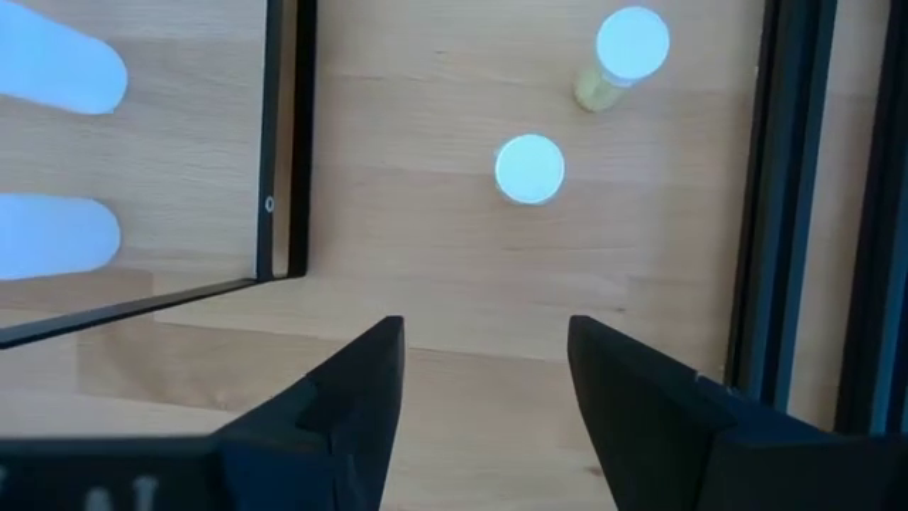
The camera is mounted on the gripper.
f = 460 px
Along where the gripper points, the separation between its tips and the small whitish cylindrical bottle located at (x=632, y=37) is 87 mm.
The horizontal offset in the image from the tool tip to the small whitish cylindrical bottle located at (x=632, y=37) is 55 mm to the right.
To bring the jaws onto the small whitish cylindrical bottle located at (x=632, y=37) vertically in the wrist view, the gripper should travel 69 mm up.
